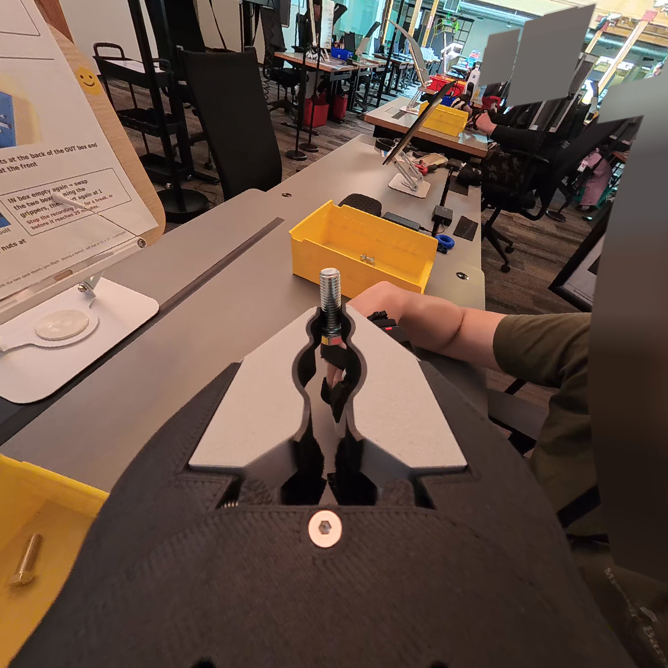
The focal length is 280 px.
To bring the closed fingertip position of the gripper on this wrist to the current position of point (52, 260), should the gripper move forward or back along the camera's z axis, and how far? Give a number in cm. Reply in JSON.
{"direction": "forward", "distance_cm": 16.0}

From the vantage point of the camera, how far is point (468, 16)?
4760 millimetres

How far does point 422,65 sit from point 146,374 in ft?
8.175

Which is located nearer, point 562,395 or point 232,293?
point 562,395

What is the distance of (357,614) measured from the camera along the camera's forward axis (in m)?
0.041

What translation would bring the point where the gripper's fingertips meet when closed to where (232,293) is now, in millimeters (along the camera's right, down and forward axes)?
(-201, -65, 404)

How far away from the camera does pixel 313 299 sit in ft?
1.948

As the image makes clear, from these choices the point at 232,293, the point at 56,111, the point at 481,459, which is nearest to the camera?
the point at 481,459

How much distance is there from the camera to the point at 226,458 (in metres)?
0.066

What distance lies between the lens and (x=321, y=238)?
72.3 cm

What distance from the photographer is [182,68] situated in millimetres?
756

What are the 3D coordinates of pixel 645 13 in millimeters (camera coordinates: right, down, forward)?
(4417, -4545, 3973)

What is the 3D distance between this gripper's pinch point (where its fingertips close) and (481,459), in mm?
104

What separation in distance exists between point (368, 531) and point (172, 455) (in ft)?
0.158

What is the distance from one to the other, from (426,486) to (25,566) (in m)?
0.397

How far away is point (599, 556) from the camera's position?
1.047 feet

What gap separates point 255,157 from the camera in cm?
108.3

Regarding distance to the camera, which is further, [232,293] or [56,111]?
[232,293]

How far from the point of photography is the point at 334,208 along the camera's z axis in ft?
2.291

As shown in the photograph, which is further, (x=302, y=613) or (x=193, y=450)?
(x=193, y=450)

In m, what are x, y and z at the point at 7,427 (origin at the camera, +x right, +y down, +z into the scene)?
(-0.388, 0.111, 0.333)

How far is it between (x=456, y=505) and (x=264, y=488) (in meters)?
0.040

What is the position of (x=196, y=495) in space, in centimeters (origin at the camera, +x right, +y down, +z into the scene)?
(-2.9, 3.4, 5.9)

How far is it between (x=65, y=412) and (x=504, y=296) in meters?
2.357

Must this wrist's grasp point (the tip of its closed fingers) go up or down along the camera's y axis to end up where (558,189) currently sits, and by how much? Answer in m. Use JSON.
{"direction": "up", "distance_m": 2.058}

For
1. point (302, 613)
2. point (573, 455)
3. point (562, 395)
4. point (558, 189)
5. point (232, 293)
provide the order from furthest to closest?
point (558, 189) > point (232, 293) > point (562, 395) > point (573, 455) > point (302, 613)

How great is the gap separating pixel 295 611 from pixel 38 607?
0.381 m
